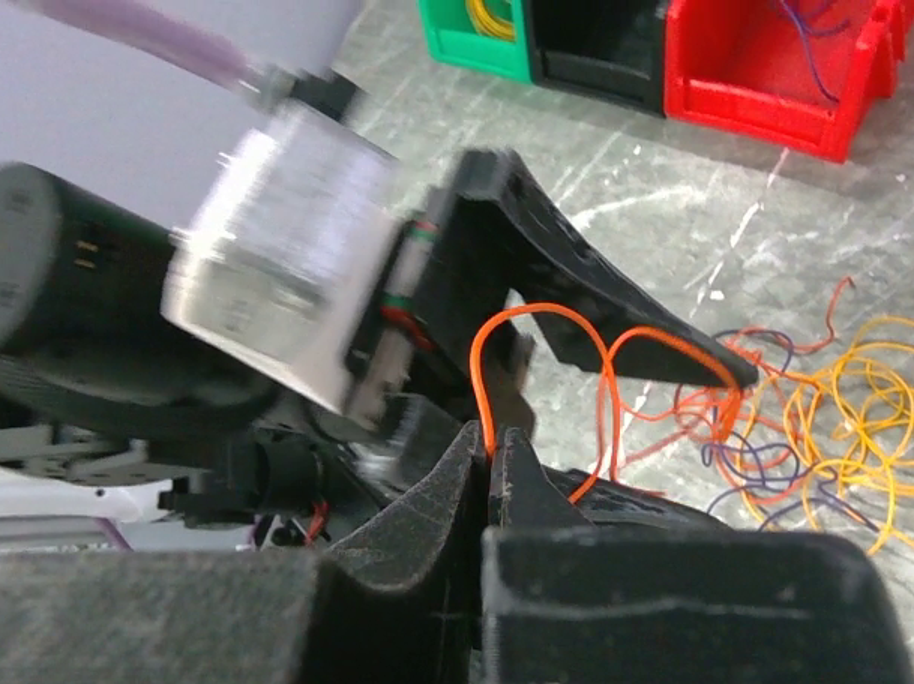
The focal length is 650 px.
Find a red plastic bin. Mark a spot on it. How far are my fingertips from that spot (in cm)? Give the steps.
Where the fingertips would meet: at (498, 439), depth ≈ 14.9 cm
Red plastic bin: at (748, 30), depth ≈ 42.6 cm
Ahead = object depth - fingertip depth = 42.6 - 14.9 = 27.7 cm
Right of the fingertips ≈ 15.4 cm
Down from the fingertips ≈ -23.4 cm
Distance = √(ahead² + right² + down²) = √(27.7² + 15.4² + (-23.4)²) = 39.4 cm
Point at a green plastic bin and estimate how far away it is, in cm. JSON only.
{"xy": [461, 48], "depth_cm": 53.2}
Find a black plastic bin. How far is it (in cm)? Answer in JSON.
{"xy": [598, 38], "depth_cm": 49.9}
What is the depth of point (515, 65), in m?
0.50
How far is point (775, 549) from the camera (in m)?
0.03
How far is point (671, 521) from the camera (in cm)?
19.6
